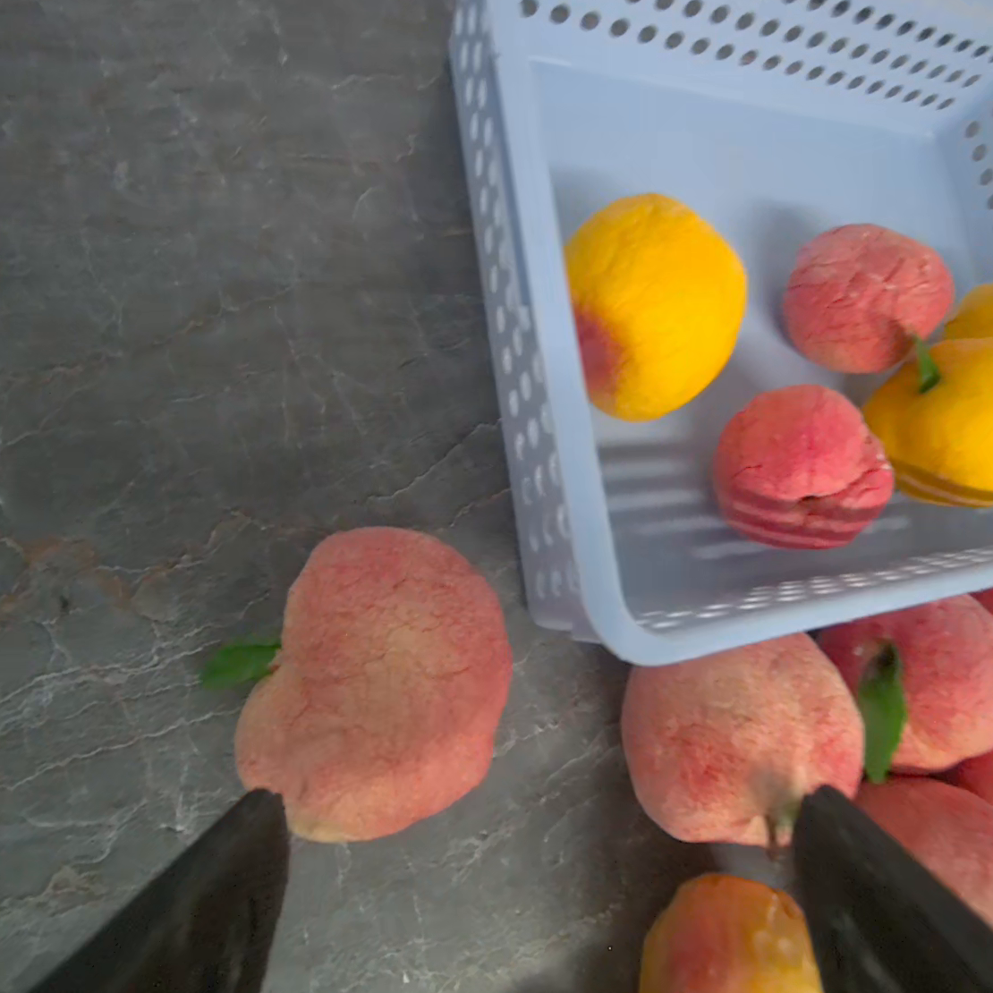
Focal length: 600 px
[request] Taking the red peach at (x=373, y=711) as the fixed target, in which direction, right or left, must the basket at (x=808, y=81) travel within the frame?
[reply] left
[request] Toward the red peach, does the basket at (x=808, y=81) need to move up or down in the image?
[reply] down
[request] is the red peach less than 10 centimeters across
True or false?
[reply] true
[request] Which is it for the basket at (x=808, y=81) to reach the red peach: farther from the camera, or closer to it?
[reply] closer
